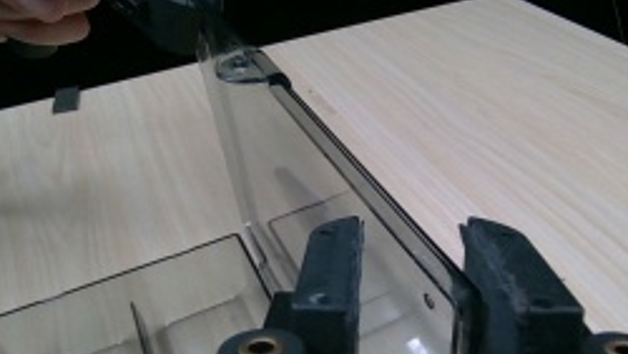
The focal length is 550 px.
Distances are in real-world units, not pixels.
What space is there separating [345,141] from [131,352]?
22.4 cm

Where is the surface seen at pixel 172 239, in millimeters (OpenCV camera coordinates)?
(-90, 41, 356)

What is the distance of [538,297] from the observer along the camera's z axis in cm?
6.7

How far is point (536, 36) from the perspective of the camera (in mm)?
566

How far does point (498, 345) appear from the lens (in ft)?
0.234

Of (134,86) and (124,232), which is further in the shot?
(134,86)

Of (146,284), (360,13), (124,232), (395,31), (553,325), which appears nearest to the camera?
(553,325)

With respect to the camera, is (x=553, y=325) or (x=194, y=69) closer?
(x=553, y=325)

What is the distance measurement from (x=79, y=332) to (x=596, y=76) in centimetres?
46.2

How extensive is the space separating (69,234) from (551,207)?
12.48 inches

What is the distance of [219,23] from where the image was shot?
203mm

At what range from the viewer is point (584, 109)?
1.454 ft

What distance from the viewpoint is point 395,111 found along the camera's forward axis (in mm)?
465

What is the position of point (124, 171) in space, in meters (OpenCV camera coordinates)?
(-0.141, -0.003, 0.422)

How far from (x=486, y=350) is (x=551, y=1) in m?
1.545

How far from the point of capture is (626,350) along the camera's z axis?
0.208 feet

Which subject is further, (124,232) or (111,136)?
(111,136)

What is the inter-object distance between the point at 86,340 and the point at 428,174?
241 millimetres

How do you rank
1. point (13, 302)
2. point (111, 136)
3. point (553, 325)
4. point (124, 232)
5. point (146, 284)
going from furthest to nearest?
point (111, 136), point (124, 232), point (13, 302), point (146, 284), point (553, 325)

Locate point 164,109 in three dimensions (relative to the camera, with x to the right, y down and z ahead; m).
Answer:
(-0.130, -0.059, 0.497)

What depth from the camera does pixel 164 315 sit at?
0.951 feet

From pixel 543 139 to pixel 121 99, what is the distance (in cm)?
36.8

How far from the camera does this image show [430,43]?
22.42 inches
